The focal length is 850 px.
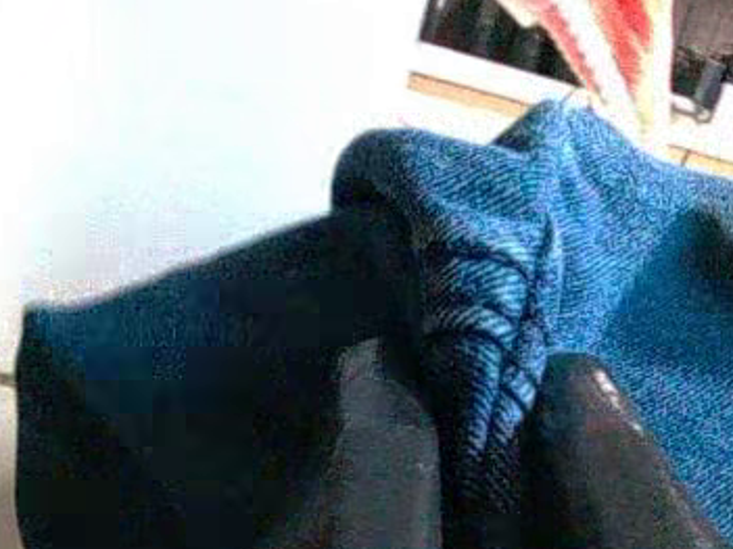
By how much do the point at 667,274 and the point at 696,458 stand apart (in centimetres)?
2.9

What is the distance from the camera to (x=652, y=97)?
501mm

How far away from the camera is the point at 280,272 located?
0.377 ft

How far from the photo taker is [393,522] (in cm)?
6.1

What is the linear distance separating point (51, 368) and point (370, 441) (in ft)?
0.214

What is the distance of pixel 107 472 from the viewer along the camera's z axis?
11.5 centimetres

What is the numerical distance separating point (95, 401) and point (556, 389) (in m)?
0.066

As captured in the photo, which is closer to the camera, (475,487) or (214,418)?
(475,487)

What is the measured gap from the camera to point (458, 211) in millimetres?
88

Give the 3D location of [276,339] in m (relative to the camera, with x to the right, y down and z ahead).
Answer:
(-0.012, 0.009, 0.112)

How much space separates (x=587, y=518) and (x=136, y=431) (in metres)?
0.068

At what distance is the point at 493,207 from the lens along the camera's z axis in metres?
0.093

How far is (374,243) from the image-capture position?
10.4 cm

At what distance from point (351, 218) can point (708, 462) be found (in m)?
0.054

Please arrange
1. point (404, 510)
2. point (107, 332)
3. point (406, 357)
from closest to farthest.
1. point (404, 510)
2. point (406, 357)
3. point (107, 332)

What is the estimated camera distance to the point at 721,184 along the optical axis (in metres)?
0.135

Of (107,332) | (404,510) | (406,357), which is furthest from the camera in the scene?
(107,332)

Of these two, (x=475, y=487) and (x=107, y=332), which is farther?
(x=107, y=332)

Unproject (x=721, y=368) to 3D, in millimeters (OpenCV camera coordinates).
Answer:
(47, 12, 111)

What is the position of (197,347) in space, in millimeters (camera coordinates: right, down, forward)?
(-23, 10, 115)

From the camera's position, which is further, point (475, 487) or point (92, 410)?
point (92, 410)

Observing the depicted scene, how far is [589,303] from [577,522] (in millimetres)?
48

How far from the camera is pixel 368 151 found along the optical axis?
0.104 meters
